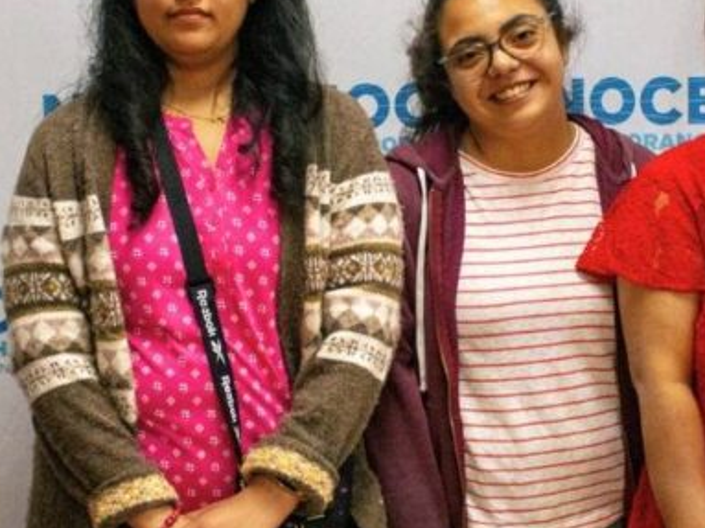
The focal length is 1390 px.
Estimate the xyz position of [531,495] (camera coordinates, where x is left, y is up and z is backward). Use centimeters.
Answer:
(-27, -35, -209)

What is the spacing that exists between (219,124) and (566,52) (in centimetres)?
58

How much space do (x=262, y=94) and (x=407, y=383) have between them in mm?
488

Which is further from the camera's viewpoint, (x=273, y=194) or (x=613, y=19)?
(x=613, y=19)

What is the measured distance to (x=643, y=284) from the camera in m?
1.94

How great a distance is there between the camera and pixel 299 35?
6.92 ft

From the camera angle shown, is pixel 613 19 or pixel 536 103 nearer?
pixel 536 103

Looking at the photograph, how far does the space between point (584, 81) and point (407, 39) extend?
0.38 m

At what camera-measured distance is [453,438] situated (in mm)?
2114

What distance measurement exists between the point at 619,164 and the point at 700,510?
22.9 inches

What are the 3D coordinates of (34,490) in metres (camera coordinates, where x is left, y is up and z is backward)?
(0.47, -0.34, -2.06)

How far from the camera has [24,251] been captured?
1939 mm

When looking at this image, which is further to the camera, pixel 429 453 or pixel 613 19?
pixel 613 19

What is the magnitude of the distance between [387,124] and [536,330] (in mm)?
837

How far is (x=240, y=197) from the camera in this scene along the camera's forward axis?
198cm

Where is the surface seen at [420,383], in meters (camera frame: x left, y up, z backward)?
(-0.10, -0.18, -2.13)

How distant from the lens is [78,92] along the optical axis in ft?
6.91

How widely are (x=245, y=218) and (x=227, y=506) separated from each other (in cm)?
41

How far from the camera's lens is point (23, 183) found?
199 centimetres

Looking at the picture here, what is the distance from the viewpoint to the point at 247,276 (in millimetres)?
1959

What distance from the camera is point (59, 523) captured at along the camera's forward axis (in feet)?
6.49
